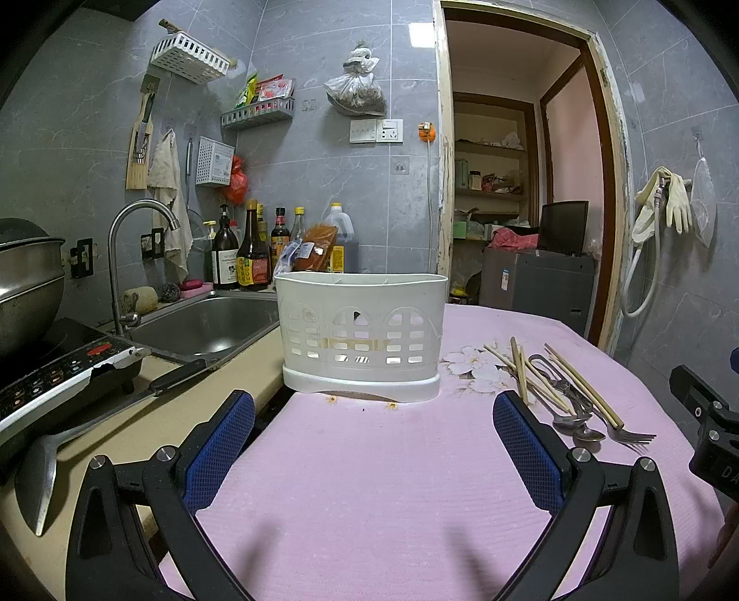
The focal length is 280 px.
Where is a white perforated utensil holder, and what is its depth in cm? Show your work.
Position in the image: (355, 332)
Edge pixels: (281, 335), (440, 338)
Span in the image = √((440 - 281)² + (338 - 335)²) = 159 px
True span ≈ 17.3 cm
Depth = focal length × true span / span in the image = 280 × 17.3 / 159 = 30.5 cm
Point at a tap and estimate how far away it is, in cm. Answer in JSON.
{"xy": [147, 203], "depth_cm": 38.9}
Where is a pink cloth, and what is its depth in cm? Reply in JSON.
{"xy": [352, 499], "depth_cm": 16.4}
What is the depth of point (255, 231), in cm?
74.7
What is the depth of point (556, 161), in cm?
142.4
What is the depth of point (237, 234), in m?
0.84
